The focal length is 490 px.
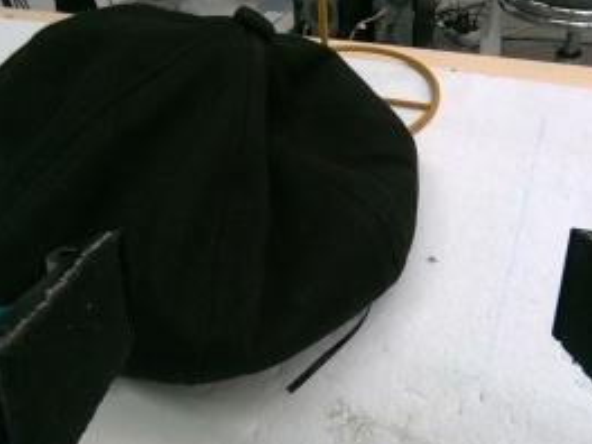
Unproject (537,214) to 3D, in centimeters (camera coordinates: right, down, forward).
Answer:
(12.6, -0.4, 25.5)

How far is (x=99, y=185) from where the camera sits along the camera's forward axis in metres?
0.172

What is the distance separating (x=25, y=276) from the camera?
17.2cm

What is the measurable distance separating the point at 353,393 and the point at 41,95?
0.170m

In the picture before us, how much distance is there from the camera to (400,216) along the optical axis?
0.209m

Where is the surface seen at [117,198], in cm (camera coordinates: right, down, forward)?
(-6.3, -0.8, 17.3)

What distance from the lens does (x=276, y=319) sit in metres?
0.173

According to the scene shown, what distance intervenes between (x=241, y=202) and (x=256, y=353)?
0.175ft

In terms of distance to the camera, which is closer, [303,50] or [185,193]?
[185,193]

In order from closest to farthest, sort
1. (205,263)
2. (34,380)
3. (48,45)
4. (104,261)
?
(34,380), (104,261), (205,263), (48,45)

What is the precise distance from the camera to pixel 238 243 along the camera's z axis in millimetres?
172

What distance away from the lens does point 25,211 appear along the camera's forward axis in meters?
0.169

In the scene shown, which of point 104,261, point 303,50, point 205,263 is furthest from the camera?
point 303,50

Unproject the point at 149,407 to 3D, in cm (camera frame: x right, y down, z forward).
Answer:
(-6.0, 7.6, 19.7)

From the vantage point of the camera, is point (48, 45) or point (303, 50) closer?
point (48, 45)

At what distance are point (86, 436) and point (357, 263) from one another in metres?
0.127

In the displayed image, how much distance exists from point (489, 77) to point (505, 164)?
11.0cm

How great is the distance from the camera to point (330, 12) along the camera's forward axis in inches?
59.22

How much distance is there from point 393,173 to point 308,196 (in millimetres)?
51

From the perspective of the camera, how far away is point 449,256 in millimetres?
240

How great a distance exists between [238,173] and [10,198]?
8.3 centimetres

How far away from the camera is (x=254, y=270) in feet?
0.557

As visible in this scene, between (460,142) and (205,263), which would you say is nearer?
(205,263)
